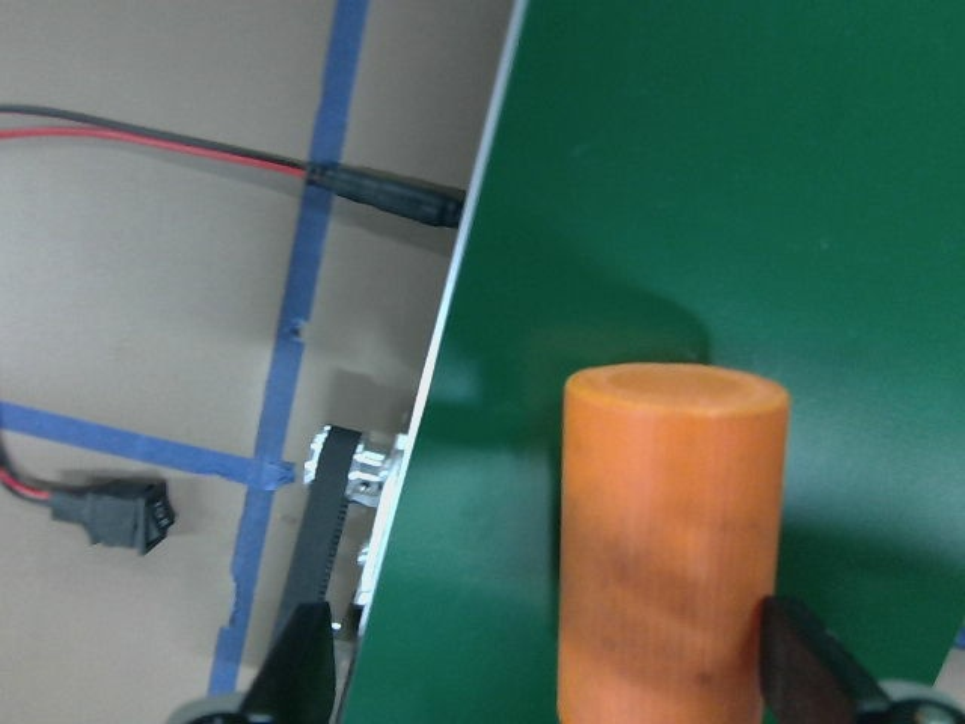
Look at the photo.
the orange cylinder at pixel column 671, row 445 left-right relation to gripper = right
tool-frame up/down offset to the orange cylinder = up 4.5 cm
